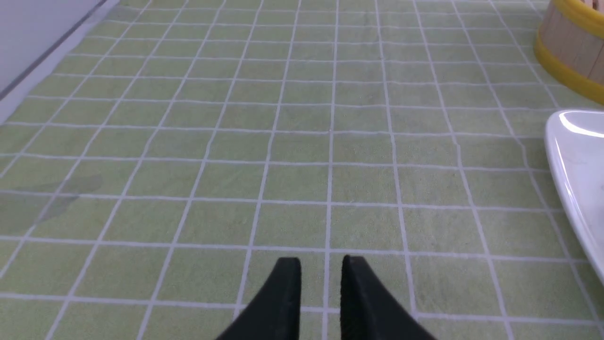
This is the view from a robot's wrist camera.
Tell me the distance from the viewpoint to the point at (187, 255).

approx. 27.5 cm

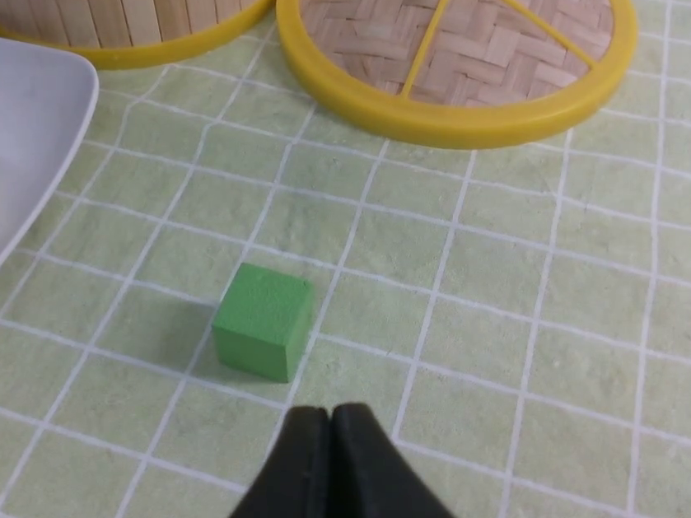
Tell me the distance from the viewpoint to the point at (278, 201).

approx. 40.4 cm

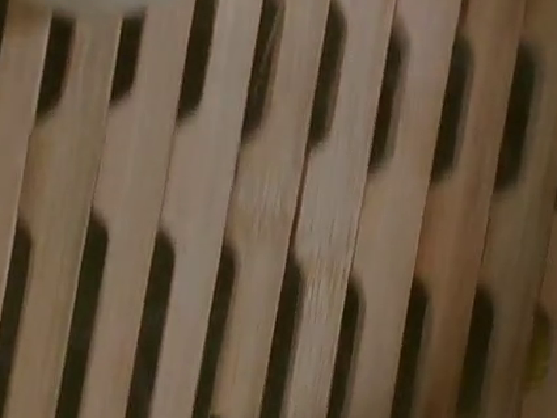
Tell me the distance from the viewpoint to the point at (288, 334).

approx. 24.7 cm

